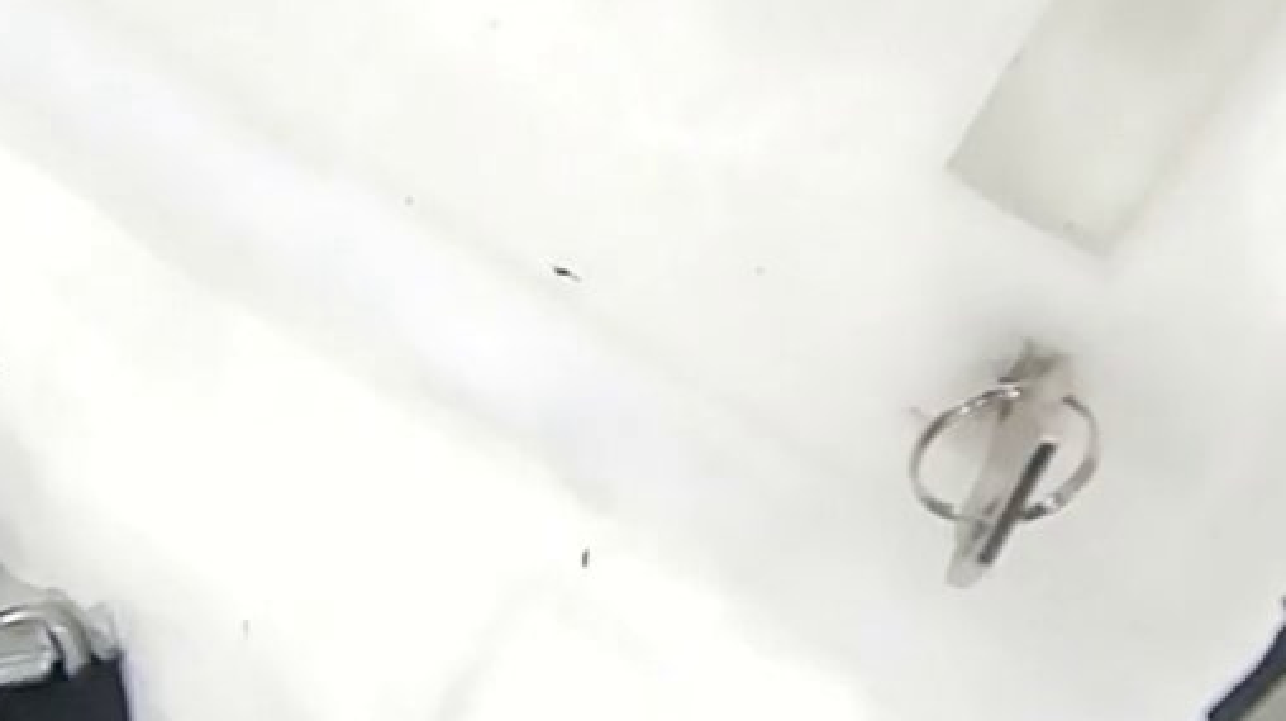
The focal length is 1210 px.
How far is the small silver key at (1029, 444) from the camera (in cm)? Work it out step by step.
Real size ≈ 2.3 cm
Edge pixels: (933, 513), (1088, 403)
Size in pixels = √((1088 − 933)² + (513 − 403)²) = 190 px
Distance from the camera = focal length × real size ÷ size in pixels = 1210 × 2.3 ÷ 190 = 14.6 cm
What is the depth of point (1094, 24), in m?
0.13
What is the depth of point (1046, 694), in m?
0.20
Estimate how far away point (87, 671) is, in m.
0.26
